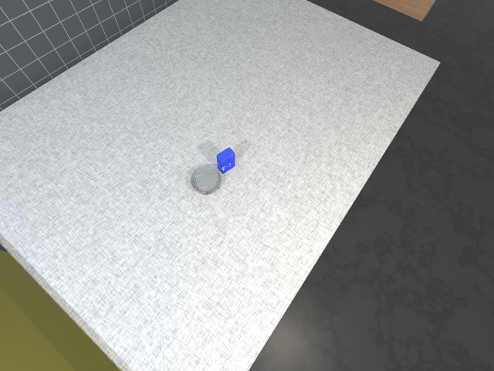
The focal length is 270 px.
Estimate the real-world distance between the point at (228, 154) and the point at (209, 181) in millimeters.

about 71 millimetres

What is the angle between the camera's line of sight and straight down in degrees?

about 27 deg

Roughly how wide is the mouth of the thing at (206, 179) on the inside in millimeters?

about 62 millimetres

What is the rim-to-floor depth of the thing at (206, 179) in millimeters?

about 9 millimetres

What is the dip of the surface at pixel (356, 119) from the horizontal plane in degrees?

about 0 deg

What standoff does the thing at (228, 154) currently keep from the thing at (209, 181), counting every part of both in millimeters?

about 5 millimetres

